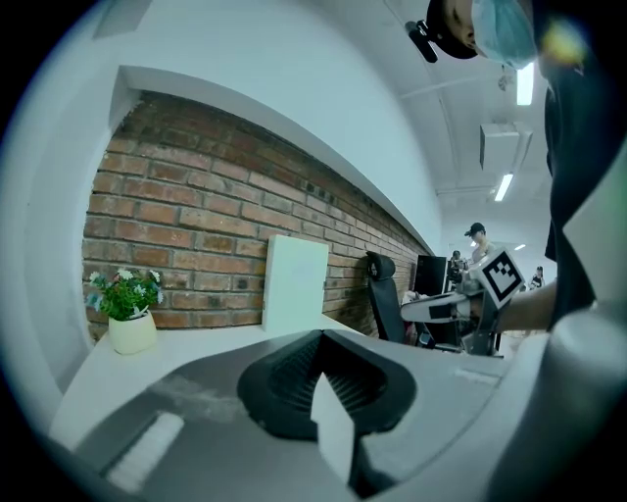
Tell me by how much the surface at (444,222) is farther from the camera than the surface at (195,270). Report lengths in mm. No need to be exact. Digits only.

3107

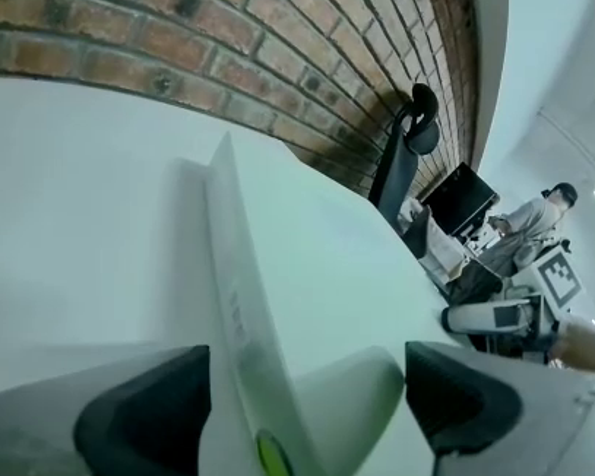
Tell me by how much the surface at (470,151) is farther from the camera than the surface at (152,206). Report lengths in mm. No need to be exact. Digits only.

1381

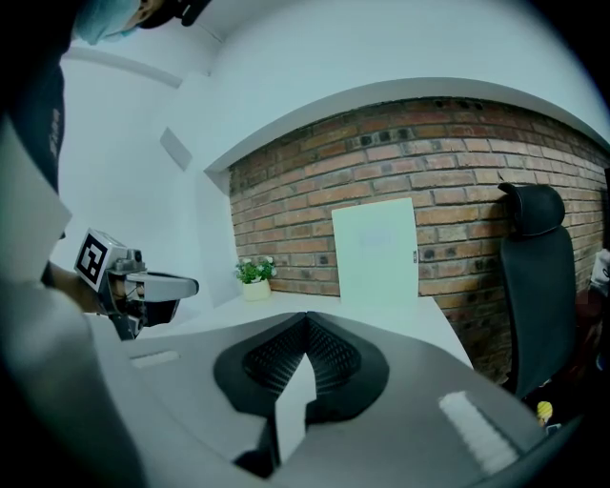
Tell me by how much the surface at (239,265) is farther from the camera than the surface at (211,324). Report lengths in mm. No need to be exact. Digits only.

206

